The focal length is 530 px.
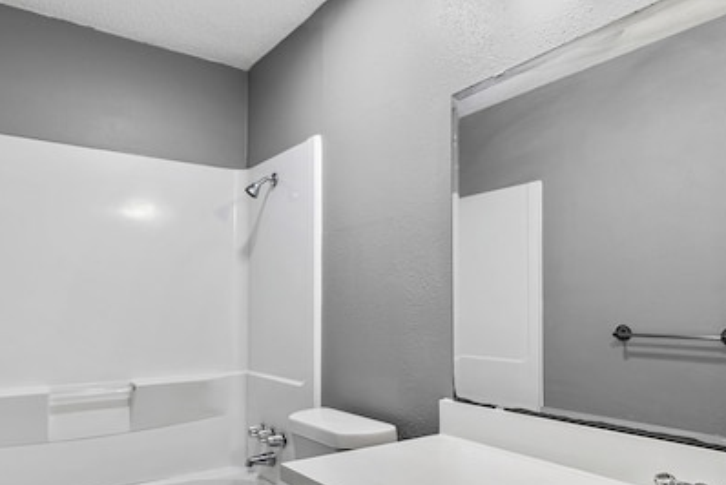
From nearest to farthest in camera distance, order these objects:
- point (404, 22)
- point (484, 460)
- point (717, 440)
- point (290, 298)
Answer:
point (717, 440), point (484, 460), point (404, 22), point (290, 298)

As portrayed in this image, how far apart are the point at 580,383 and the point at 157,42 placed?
8.14 feet

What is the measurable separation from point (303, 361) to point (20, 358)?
1231mm

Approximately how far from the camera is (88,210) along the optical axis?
8.06 feet

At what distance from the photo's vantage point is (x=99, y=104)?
8.38ft

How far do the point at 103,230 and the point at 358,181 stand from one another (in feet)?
4.24

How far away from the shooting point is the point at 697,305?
108 cm

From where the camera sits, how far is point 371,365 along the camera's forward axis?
1.91m

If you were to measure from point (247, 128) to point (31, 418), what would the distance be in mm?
1785

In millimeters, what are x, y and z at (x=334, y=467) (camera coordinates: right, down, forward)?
(-69, 548, 1226)

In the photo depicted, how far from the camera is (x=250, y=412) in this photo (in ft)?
8.73

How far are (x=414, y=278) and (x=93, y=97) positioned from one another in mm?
1827

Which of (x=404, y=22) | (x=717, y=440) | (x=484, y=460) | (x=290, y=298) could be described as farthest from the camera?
(x=290, y=298)

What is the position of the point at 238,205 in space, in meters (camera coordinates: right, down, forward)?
(-0.68, -0.19, 2.89)

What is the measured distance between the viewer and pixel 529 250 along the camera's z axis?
145 cm

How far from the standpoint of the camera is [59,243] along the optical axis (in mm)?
2361

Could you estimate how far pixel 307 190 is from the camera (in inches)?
92.0

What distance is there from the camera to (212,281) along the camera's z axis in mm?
2762

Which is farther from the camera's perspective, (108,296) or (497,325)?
(108,296)

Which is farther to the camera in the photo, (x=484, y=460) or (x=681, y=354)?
(x=484, y=460)

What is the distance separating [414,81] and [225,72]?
1482mm

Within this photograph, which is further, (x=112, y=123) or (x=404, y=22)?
(x=112, y=123)

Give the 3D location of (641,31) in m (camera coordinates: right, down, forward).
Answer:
(0.61, -0.45, 1.24)
